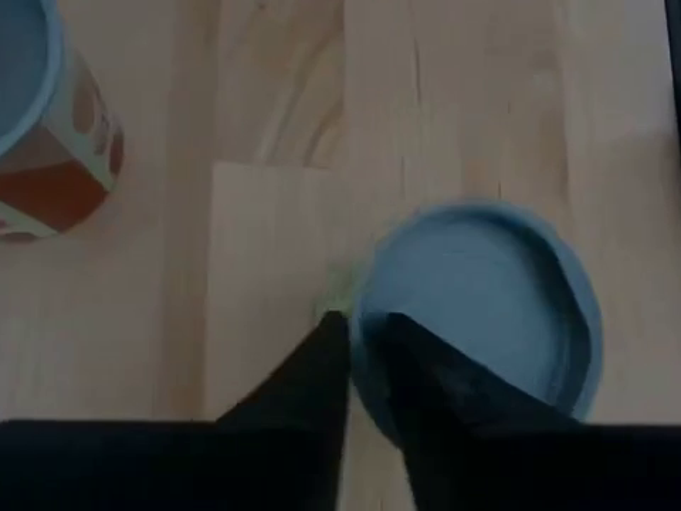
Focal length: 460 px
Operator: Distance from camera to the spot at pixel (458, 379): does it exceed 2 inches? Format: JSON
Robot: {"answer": true}
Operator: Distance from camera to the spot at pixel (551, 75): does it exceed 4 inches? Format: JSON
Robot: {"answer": true}
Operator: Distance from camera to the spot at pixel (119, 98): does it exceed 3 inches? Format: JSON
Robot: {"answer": true}
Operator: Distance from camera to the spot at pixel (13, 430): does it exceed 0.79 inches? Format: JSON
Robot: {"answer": true}
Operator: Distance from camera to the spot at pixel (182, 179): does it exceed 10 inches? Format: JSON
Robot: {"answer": false}
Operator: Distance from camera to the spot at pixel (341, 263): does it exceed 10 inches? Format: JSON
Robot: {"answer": false}
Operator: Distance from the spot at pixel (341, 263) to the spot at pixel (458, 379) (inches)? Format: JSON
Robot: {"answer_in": 3.5}
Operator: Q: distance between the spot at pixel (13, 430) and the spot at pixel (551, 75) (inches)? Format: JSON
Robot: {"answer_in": 8.3}
